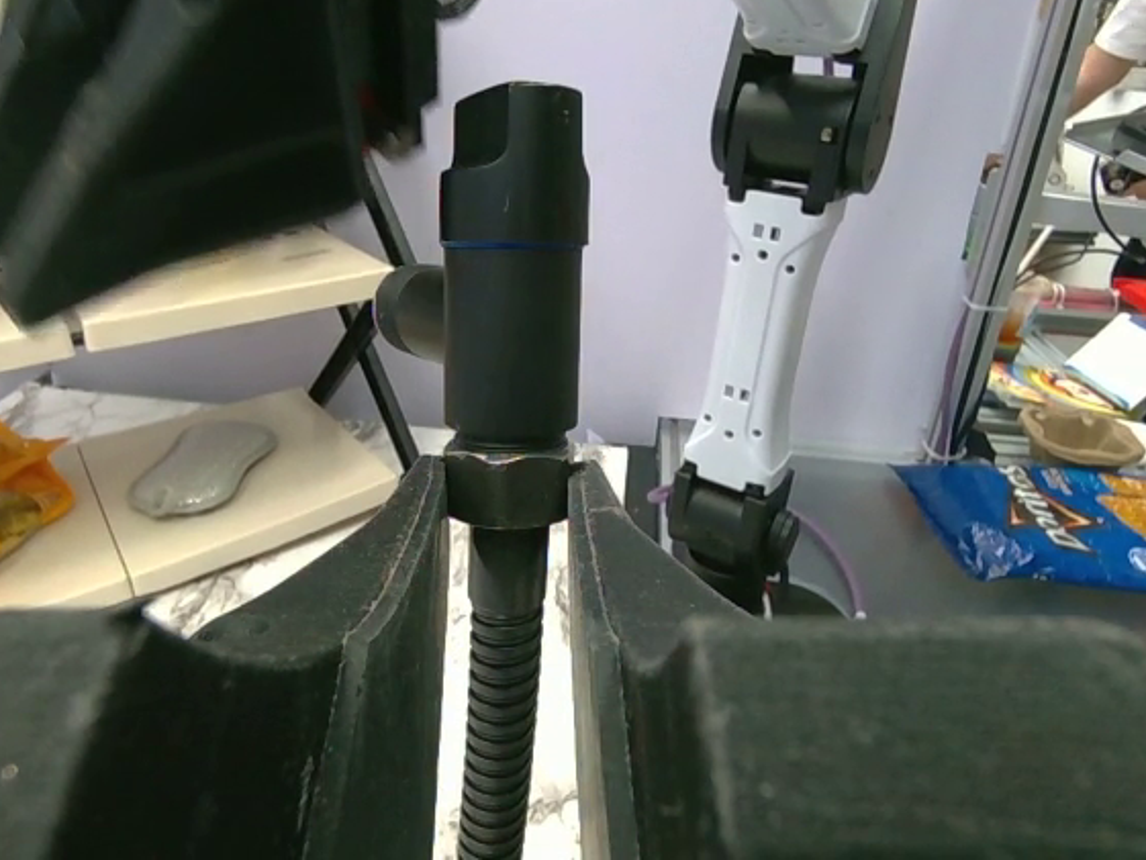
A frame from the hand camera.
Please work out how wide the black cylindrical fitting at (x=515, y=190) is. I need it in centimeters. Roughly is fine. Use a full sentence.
The true width of the black cylindrical fitting at (x=515, y=190) is 2 centimeters.
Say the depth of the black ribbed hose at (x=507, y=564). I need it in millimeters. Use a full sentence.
The camera sees the black ribbed hose at (x=507, y=564) at a depth of 140 millimeters.
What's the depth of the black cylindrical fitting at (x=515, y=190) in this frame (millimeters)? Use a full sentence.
The black cylindrical fitting at (x=515, y=190) lies at roughly 124 millimeters from the camera.
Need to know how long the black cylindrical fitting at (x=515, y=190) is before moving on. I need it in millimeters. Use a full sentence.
The estimate for the length of the black cylindrical fitting at (x=515, y=190) is 58 millimeters.
